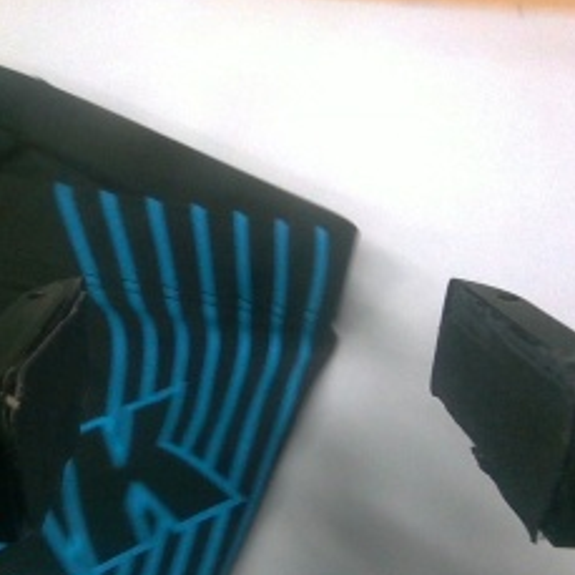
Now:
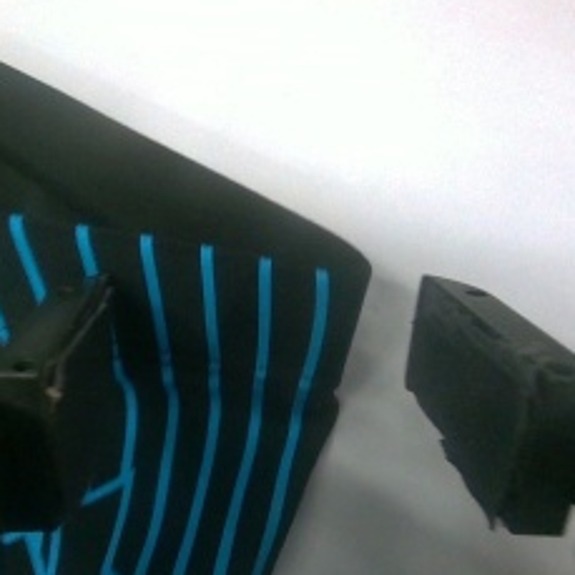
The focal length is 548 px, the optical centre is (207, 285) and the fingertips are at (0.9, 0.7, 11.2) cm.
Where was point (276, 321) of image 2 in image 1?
[290, 269]
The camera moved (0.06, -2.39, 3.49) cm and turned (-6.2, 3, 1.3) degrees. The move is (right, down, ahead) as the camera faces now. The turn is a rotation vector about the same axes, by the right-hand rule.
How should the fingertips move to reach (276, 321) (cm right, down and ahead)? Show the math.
In image 1: (290, 269)
Lens distortion: small
Corrected for the turn = (290, 269) rotated by (6.2, -3, -1.3) degrees = (260, 208)
Shift in y = 208 - 321 = -113 px
Pixels from centre = 208 - 285 = -77 px
Depth = (focal length * move down - pixels from centre * move ahead) / shift = (548 * (-2.39) - (-77) * 3.49) / (-113) = (-1309.72 - (-268.73)) / (-113) = -1040.99 / (-113) = 9.2 cm
Right of the camera = (x - centre x) * depth / focal length = (276 - 207) * 9.2 / 548 = 1.2 cm
Down from the camera = (y - centre y) * depth / focal length = (321 - 285) * 9.2 / 548 = 0.6 cm
Offset = (right, down, depth) - fingertips = (1.2, 0.6, 9.2) - (0.9, 0.7, 11.2) = (0.3, -0.1, -2.0) cm
Would closing now pinch that exact spot? yes
